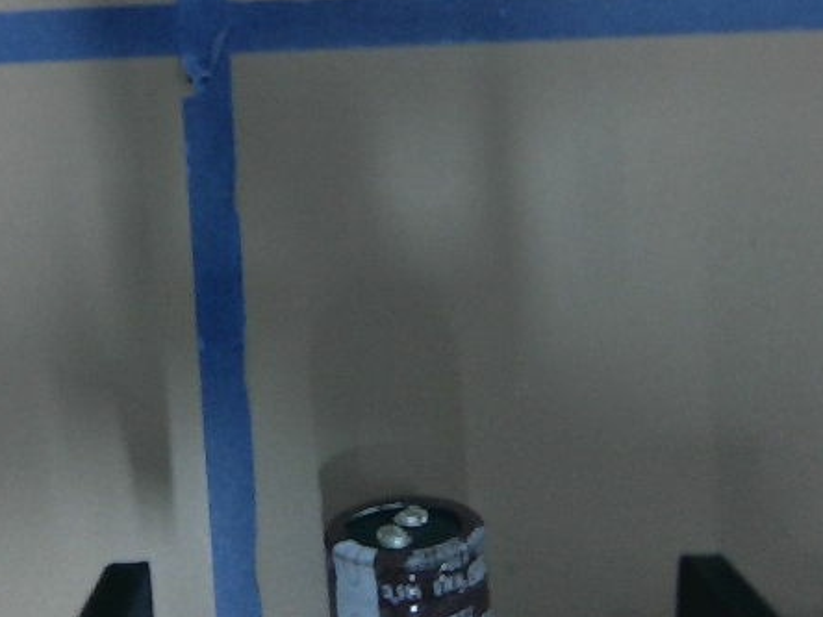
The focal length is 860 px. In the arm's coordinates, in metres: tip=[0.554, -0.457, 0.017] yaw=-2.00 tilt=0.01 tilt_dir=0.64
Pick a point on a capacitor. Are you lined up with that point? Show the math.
Capacitor: pixel (410, 610)
Where the gripper would land: (406, 577)
Error right in the picture ≈ 0.000 m
Error up in the picture ≈ -0.001 m
Picture right, in the arm's axes = (cos(yaw), sin(yaw)) = (cos(-2.00), sin(-2.00)) = (-0.416, -0.909)
Picture up, in the arm's axes = (-sin(yaw), cos(yaw)) = (0.909, -0.416)
Move = error right * picture right + error up * picture up = 0.000 * (-0.416, -0.909) + (-0.001) * (0.909, -0.416) = (-0.001, 0.000) m
Goal = tip + move = (0.554, -0.457) + (-0.001, 0.000) = (0.553, -0.457) m
Length of the move = sqrt((-0.001)^2 + 0.000^2) = 0.001 m
Lined up (within 0.02 m)? 0.001 < 0.02, so yes
